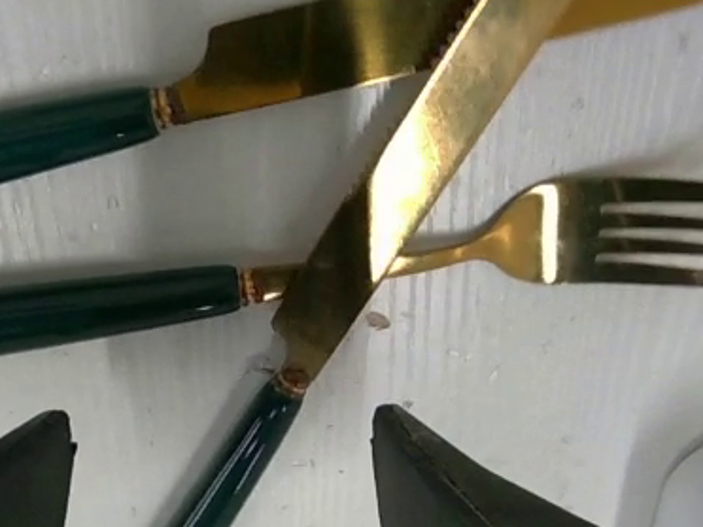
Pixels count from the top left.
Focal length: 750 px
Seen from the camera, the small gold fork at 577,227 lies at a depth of fifteen centimetres.
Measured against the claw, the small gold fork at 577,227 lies right.
